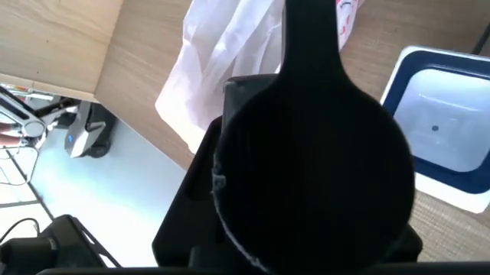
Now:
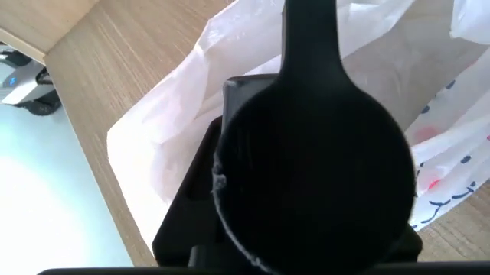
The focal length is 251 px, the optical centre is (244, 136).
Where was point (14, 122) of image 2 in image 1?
[84, 171]
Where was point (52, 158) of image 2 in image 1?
[123, 186]
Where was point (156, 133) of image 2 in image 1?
[180, 96]
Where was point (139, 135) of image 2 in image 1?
[171, 99]
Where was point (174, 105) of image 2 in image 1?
[183, 78]
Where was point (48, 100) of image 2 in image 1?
[100, 142]
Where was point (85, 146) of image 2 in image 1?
[145, 135]
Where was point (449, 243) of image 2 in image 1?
[363, 81]
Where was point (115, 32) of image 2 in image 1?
[130, 56]
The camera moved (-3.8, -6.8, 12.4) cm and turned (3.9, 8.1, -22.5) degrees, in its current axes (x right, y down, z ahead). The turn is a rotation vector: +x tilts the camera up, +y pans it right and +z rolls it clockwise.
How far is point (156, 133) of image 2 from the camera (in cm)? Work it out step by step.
Same point in image 1: (180, 96)
Lens distortion: small
With the camera's turn undone = (180, 96) rotated by (-3.9, -8.1, 22.5) degrees = (160, 83)
Shift in y = 83 - 133 = -50 px
Pixels from centre = 83 - 136 = -53 px
Depth = (focal length · move down - pixels from centre · move ahead) / shift = (251 · (-6.8) - (-53) · 12.4) / (-50) = (-1706.8 - (-657.2)) / (-50) = -1049.6 / (-50) = 21.0 cm
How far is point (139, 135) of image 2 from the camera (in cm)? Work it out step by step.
Same point in image 1: (171, 99)
Lens distortion: small
With the camera's turn undone = (171, 99) rotated by (-3.9, -8.1, 22.5) degrees = (150, 82)
Shift in y = 82 - 135 = -53 px
Pixels from centre = 82 - 136 = -54 px
Depth = (focal length · move down - pixels from centre · move ahead) / shift = (251 · (-6.8) - (-54) · 12.4) / (-53) = (-1706.8 - (-669.6)) / (-53) = -1037.2 / (-53) = 19.6 cm
